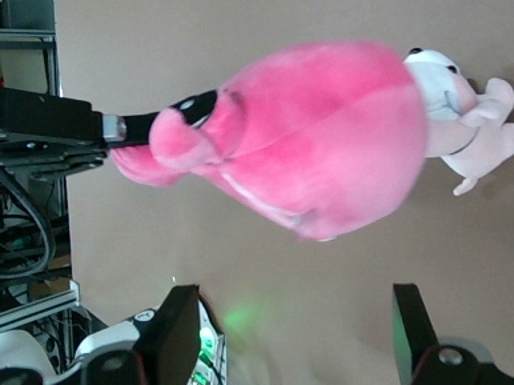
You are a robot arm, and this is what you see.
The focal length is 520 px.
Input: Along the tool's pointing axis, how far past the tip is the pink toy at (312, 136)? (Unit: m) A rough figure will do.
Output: 0.07 metres.
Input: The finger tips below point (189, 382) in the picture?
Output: No.
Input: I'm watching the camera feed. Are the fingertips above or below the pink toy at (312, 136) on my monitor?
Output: Below.
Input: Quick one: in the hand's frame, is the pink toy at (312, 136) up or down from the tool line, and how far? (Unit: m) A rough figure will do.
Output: 0.04 metres up.
